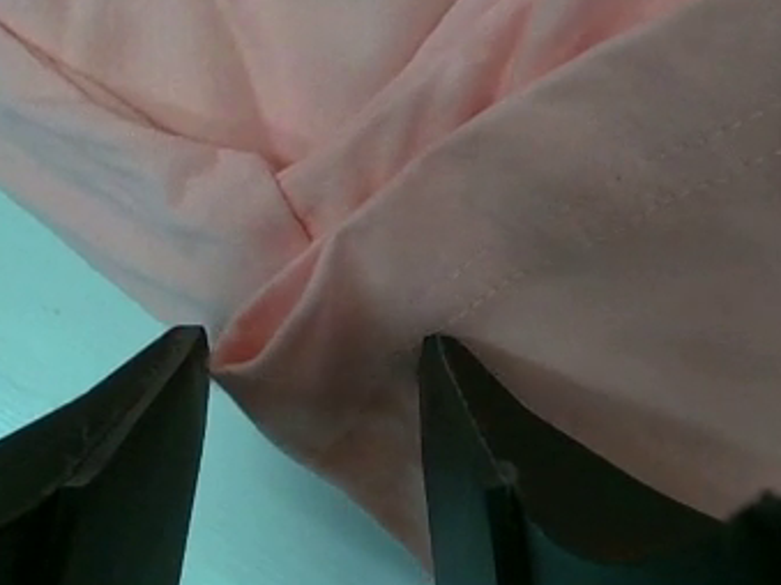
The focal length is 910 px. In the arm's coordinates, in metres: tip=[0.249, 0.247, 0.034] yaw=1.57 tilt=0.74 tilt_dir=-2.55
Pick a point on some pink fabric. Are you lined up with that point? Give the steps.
Pink fabric: at (620, 40)
Spot straight below the gripper: (316, 356)
Error right in the image ≈ 0.045 m
Error up in the image ≈ 0.052 m
Image right, in the arm's axes = (cos(yaw), sin(yaw)) = (cos(1.57), sin(1.57)) = (0.001, 1.000)
Image up, in the arm's axes = (-sin(yaw), cos(yaw)) = (-1.000, 0.001)
Move = error right · image right + error up · image up = 0.045 · (0.001, 1.000) + 0.052 · (-1.000, 0.001) = (-0.052, 0.045) m
Target = tip + move = (0.249, 0.247) + (-0.052, 0.045) = (0.197, 0.292) m
Length of the move = √((-0.052)² + 0.045²) = 0.069 m
Lined up (within 0.02 m)? 0.069 ≥ 0.02, so no
